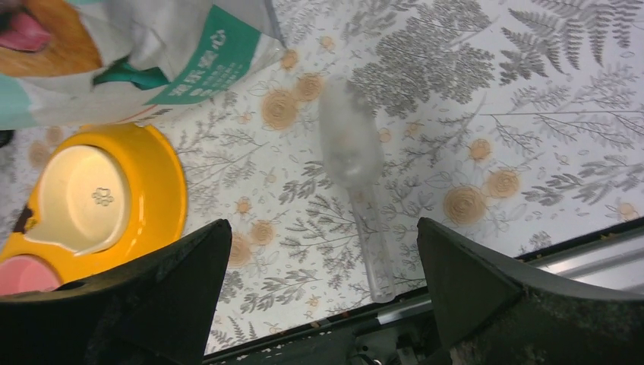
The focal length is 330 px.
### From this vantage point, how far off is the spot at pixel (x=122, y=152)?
About 37.3 cm from the camera.

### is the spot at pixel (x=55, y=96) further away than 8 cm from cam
yes

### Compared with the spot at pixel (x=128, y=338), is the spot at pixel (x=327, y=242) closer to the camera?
no

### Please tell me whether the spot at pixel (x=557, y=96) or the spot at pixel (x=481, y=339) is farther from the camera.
The spot at pixel (x=557, y=96) is further away.

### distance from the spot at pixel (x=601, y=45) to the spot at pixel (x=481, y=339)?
~33.3 cm

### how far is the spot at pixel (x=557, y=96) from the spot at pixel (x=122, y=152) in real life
Around 45.4 cm, point to point.

